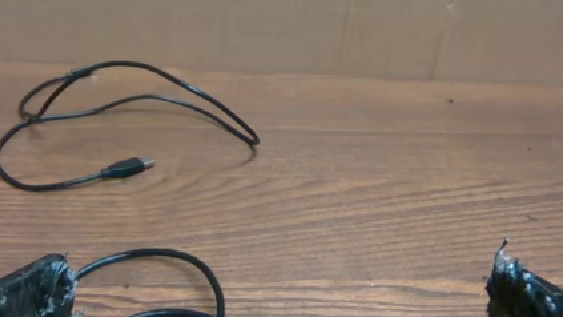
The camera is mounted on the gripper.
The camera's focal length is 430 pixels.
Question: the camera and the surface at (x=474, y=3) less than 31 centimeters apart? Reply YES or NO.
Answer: NO.

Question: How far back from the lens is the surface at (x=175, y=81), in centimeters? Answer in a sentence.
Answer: Relative to the camera, the surface at (x=175, y=81) sits at a depth of 55.4 centimeters.

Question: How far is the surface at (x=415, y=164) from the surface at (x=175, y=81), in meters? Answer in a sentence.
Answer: The straight-line distance between the surface at (x=415, y=164) and the surface at (x=175, y=81) is 0.314 meters.

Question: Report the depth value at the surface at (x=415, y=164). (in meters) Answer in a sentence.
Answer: The z-distance from the camera to the surface at (x=415, y=164) is 0.447 meters.

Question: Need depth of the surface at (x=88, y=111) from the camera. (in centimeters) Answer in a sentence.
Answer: In this image, the depth of the surface at (x=88, y=111) is roughly 47.9 centimeters.

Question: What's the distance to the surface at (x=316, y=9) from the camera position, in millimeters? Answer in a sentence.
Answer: Relative to the camera, the surface at (x=316, y=9) sits at a depth of 577 millimeters.

